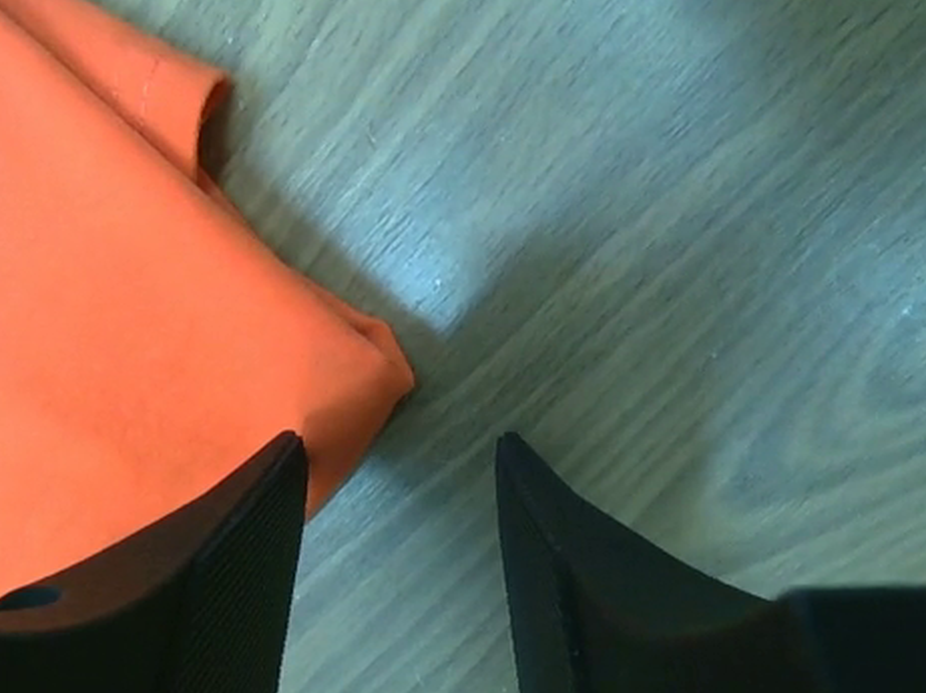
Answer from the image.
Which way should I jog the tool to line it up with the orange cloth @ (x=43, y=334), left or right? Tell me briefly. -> Left, that's it.
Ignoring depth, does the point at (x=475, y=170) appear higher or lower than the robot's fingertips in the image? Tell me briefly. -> In the image, the point at (x=475, y=170) appears higher than the robot's fingertips.
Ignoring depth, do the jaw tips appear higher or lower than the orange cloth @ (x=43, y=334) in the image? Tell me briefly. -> In the image, the jaw tips appear lower than the orange cloth @ (x=43, y=334).
